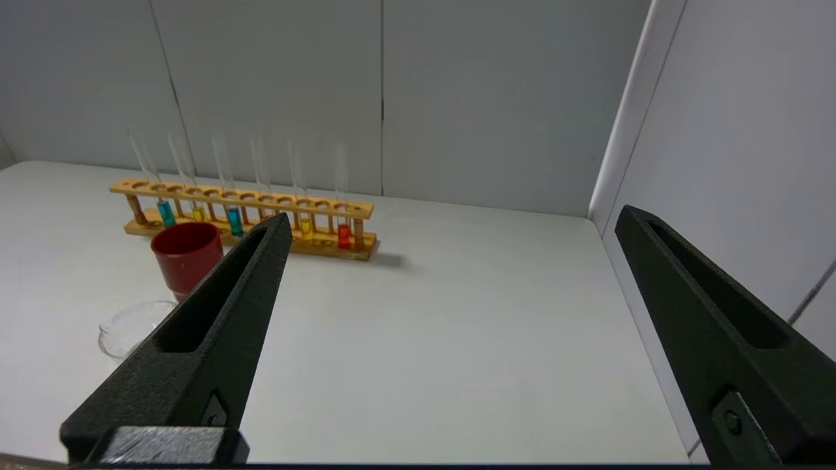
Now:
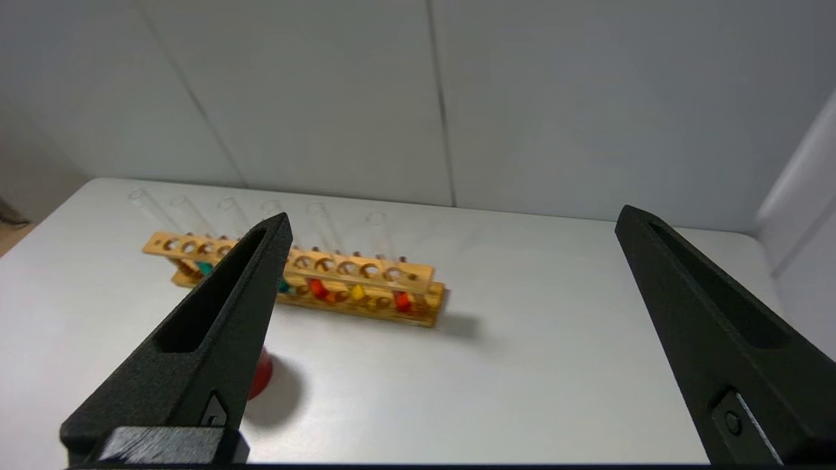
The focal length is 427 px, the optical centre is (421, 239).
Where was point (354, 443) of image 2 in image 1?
[303, 328]
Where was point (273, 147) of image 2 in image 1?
[234, 135]
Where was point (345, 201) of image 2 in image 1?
[290, 188]
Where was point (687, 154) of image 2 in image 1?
[544, 151]
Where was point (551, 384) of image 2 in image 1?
[459, 291]
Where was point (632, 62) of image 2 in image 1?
[508, 82]
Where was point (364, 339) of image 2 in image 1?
[310, 268]
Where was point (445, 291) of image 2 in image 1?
[376, 240]
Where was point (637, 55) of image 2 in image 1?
[511, 77]
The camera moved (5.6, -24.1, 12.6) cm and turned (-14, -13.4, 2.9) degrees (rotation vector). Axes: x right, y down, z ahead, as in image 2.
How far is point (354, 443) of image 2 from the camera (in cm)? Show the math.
Match in image 1: (303, 328)
Lens distortion: small
Corrected for the turn = (303, 328) rotated by (14, 13.4, -2.9) degrees = (409, 224)
Disparity in y = 224 - 443 = -219 px
Pixels from centre = 224 - 239 = -15 px
Depth = (focal length * move down - pixels from centre * move ahead) / disparity = (427 * (-24.1) - (-15) * 12.6) / (-219) = (-10290.7 - (-189)) / (-219) = -10101.7 / (-219) = 46.1 cm
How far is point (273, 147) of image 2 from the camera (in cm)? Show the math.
Match in image 1: (234, 135)
Lens distortion: small
Corrected for the turn = (234, 135) rotated by (14, 13.4, -2.9) degrees = (326, 35)
Disparity in y = 35 - 147 = -112 px
Pixels from centre = 35 - 239 = -204 px
Depth = (focal length * move down - pixels from centre * move ahead) / disparity = (427 * (-24.1) - (-204) * 12.6) / (-112) = (-10290.7 - (-2570.4)) / (-112) = -7720.3 / (-112) = 68.9 cm
